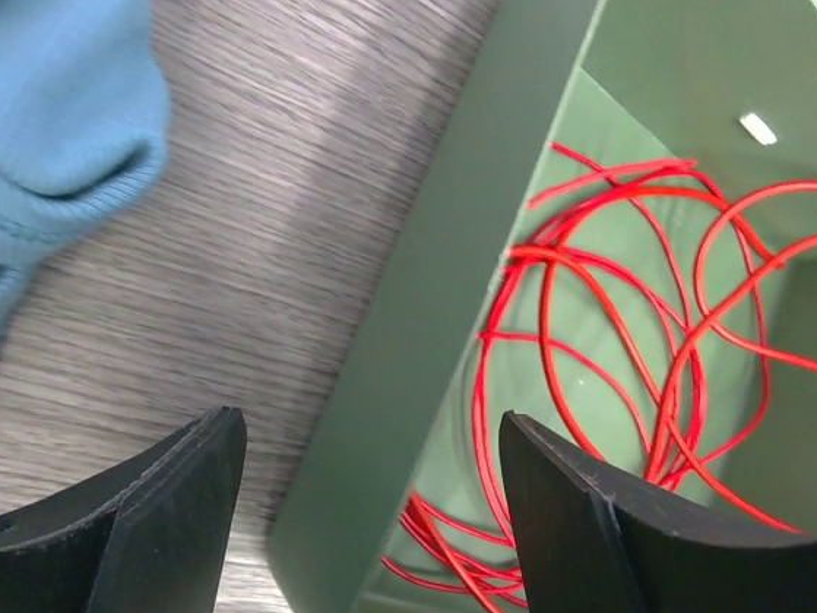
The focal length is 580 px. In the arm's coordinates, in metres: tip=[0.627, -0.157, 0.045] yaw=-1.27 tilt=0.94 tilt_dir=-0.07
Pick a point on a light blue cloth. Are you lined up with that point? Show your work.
Light blue cloth: pixel (41, 101)
Spot straight below the gripper: (339, 414)
Offset right in the picture ~ -0.071 m
Offset up in the picture ~ 0.060 m
Picture right, in the arm's axes = (cos(yaw), sin(yaw)) = (cos(-1.27), sin(-1.27)) = (0.296, -0.955)
Picture up, in the arm's axes = (-sin(yaw), cos(yaw)) = (0.955, 0.296)
Move = offset right * picture right + offset up * picture up = -0.071 * (0.296, -0.955) + 0.060 * (0.955, 0.296) = (0.036, 0.086) m
New position = tip + move = (0.627, -0.157) + (0.036, 0.086) = (0.663, -0.071) m
Distance to move = sqrt(0.036**2 + 0.086**2) = 0.093 m
Lined up (within 0.02 m)? 0.093 >= 0.02, so no
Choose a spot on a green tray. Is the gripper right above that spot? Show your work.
Green tray: pixel (623, 79)
Spot straight below the gripper: (339, 414)
Offset right in the picture ~ 0.095 m
Offset up in the picture ~ 0.109 m
Picture right, in the arm's axes = (cos(yaw), sin(yaw)) = (cos(-1.27), sin(-1.27)) = (0.296, -0.955)
Picture up, in the arm's axes = (-sin(yaw), cos(yaw)) = (0.955, 0.296)
Move = offset right * picture right + offset up * picture up = 0.095 * (0.296, -0.955) + 0.109 * (0.955, 0.296) = (0.132, -0.058) m
New position = tip + move = (0.627, -0.157) + (0.132, -0.058) = (0.759, -0.215) m
Distance to move = sqrt(0.132**2 + (-0.058)**2) = 0.144 m
Lined up (within 0.02 m)? 0.144 >= 0.02, so no
